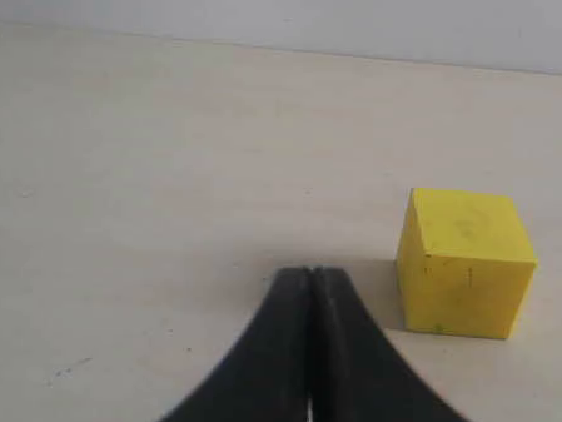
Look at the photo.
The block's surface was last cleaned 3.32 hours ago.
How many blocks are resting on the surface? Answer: There is one block on the surface.
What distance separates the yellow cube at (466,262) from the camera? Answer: The depth of the yellow cube at (466,262) is 326 mm.
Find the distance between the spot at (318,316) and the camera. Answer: The spot at (318,316) sits 98 mm from the camera.
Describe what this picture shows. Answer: A yellow cube sits on the right side of a pale, lightly marked surface, with dark gripper fingers reaching in from the bottom of the view.
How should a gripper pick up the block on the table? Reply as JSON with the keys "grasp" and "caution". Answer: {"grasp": "Close the jaws on two opposite flat sides, then lift straight up.", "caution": "Keep the jaws parallel to the sides so the block does not twist or slip."}
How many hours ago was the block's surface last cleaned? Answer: The block's surface was last cleaned 3.32 hours ago.
